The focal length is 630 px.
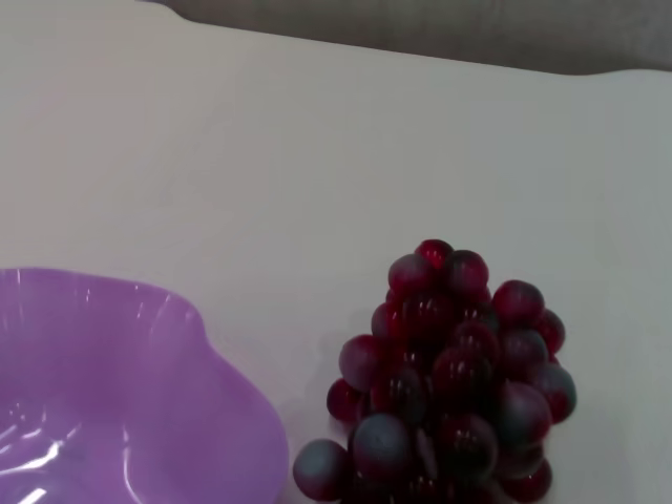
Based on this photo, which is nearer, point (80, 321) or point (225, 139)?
point (80, 321)

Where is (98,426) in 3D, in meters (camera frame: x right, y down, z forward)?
(-0.099, 0.070, 0.261)

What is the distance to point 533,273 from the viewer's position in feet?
1.055

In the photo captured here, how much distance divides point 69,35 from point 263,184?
0.989 feet

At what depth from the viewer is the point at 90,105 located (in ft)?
1.558

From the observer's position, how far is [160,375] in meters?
0.246

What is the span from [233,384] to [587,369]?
0.154 m

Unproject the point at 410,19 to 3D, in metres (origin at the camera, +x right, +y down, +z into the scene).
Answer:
(0.053, -0.184, 0.502)

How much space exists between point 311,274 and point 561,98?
0.236m

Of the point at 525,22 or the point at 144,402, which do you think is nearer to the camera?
the point at 144,402

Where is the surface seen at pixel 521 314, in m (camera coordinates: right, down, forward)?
(0.062, 0.021, 0.222)

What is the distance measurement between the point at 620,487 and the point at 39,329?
23.3cm

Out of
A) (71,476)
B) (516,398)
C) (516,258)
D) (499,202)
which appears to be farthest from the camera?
(499,202)

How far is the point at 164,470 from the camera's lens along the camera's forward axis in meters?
0.243

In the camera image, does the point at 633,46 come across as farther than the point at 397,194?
Yes

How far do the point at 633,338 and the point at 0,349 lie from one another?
270mm

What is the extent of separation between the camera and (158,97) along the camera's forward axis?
0.479 m

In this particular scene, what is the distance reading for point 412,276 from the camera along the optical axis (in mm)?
229

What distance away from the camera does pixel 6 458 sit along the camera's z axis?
255 millimetres

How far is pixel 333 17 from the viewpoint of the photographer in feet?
1.737

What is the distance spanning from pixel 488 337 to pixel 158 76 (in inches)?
15.36

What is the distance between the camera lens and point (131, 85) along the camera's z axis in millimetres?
494

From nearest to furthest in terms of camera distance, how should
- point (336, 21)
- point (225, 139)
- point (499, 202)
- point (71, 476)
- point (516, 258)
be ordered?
point (71, 476) < point (516, 258) < point (499, 202) < point (225, 139) < point (336, 21)
